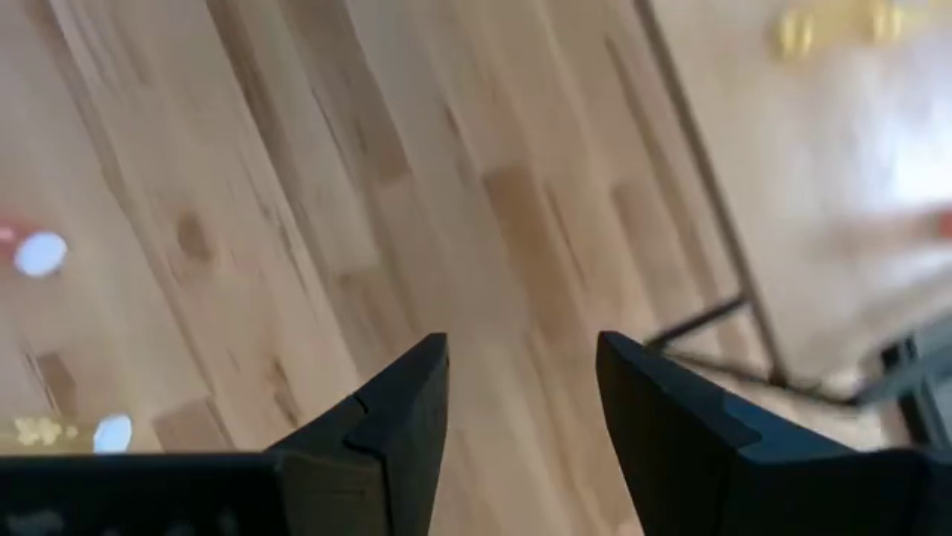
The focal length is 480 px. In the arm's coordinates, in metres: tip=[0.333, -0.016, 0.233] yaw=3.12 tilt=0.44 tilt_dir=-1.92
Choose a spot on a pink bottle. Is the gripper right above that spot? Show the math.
Pink bottle: pixel (34, 247)
Where the gripper would land: (450, 313)
Error right in the image ≈ -0.259 m
Error up in the image ≈ 0.040 m
Image right, in the arm's axes = (cos(yaw), sin(yaw)) = (cos(3.12), sin(3.12)) = (-1.000, 0.022)
Image up, in the arm's axes = (-sin(yaw), cos(yaw)) = (-0.022, -1.000)
Move = error right * image right + error up * image up = -0.259 * (-1.000, 0.022) + 0.040 * (-0.022, -1.000) = (0.258, -0.046) m
Goal = tip + move = (0.333, -0.016) + (0.258, -0.046) = (0.591, -0.062) m
Length of the move = sqrt(0.258^2 + (-0.046)^2) = 0.262 m
Lined up (within 0.02 m)? 0.262 >= 0.02, so no
